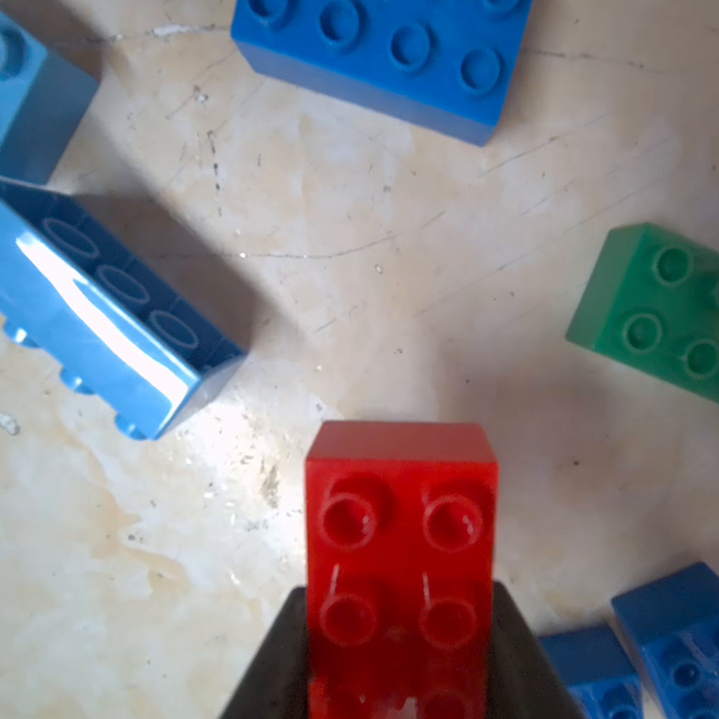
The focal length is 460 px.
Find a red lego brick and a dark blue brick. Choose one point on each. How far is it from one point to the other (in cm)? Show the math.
Red lego brick: pixel (398, 480), depth ≈ 7.6 cm
Dark blue brick: pixel (684, 619), depth ≈ 13.1 cm
Offset in the image plane ≈ 9.7 cm
Depth offset = 13.1 − 7.6 = 5.5 cm
Total distance = √(offset in the image plane² + depth offset²) = √(9.7² + 5.5²) = 11.2 cm
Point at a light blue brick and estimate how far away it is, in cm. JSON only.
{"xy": [27, 254], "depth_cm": 10.0}
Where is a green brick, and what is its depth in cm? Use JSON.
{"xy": [689, 315], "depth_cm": 11.4}
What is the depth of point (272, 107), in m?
0.12
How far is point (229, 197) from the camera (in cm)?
12.8
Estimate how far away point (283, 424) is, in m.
0.14
